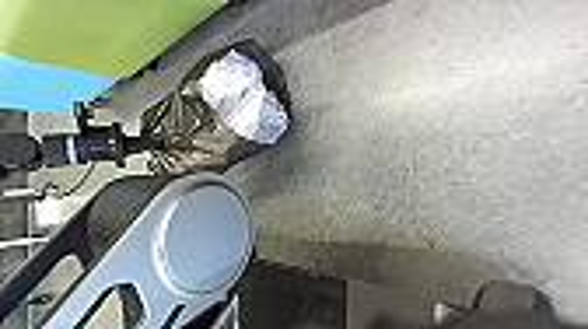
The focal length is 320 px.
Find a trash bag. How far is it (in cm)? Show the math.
Pixel: (218, 120)
Edge pixels: (166, 140), (280, 78)
Apparent size = sqrt((280 - 166)**2 + (140 - 78)**2) = 130 px
Actual size ~ 26.9 cm
Depth = focal length * actual size / apparent size = 320 * 26.9 / 130 = 66.2 cm
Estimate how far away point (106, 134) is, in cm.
61.8
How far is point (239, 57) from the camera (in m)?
0.61
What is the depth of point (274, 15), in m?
0.76
